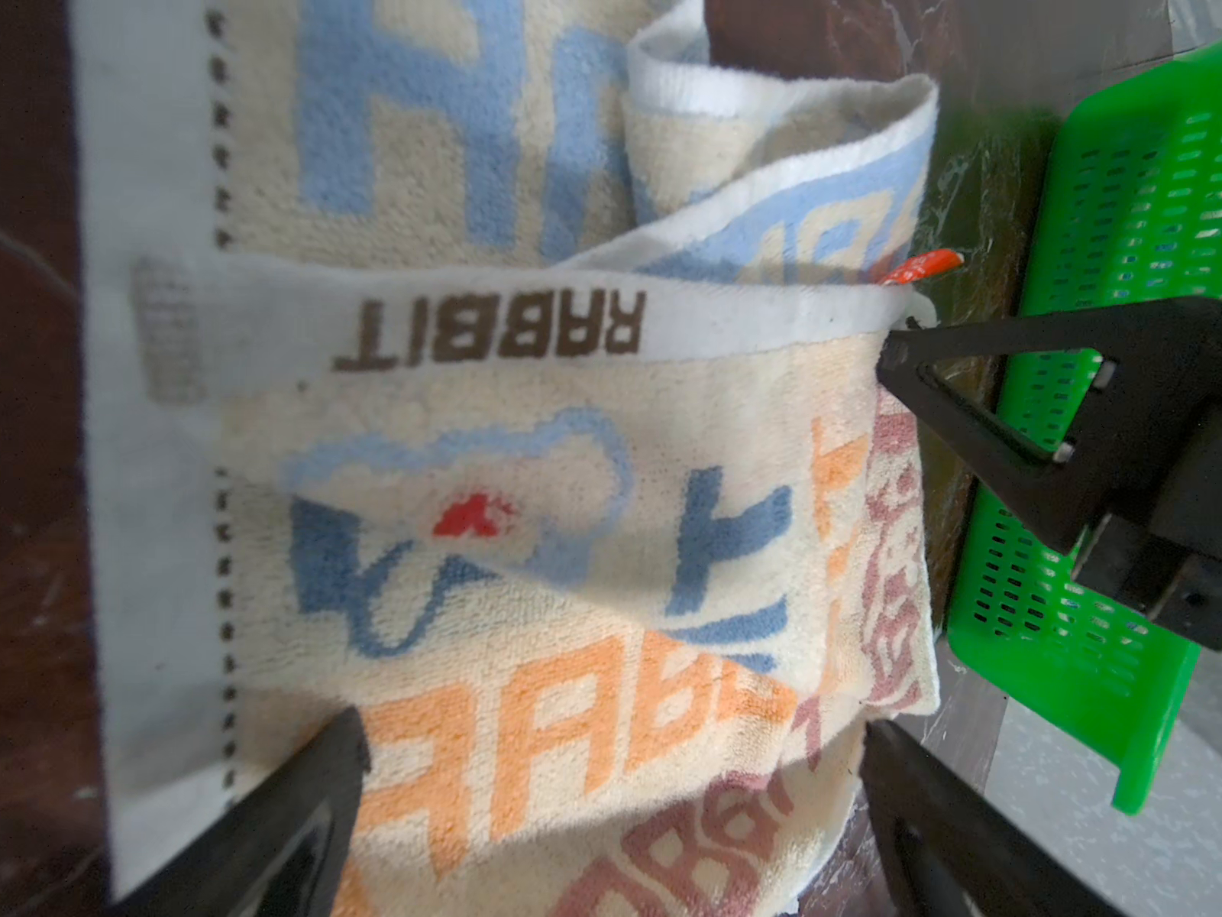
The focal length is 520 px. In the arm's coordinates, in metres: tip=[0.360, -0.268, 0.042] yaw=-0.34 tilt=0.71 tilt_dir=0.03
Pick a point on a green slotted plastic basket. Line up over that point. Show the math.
Green slotted plastic basket: at (1184, 208)
Going straight down, the gripper lands at: (529, 681)
Offset right in the image ~ 0.301 m
Offset up in the image ~ 0.119 m
Image right, in the arm's axes = (cos(yaw), sin(yaw)) = (cos(-0.34), sin(-0.34)) = (0.943, -0.333)
Image up, in the arm's axes = (-sin(yaw), cos(yaw)) = (0.333, 0.943)
Move = offset right * image right + offset up * image up = 0.301 * (0.943, -0.333) + 0.119 * (0.333, 0.943) = (0.323, 0.012) m
Target = tip + move = (0.360, -0.268) + (0.323, 0.012) = (0.683, -0.256) m
Length of the move = sqrt(0.323**2 + 0.012**2) = 0.323 m
Lined up already (within 0.02 m)? 0.323 >= 0.02, so no
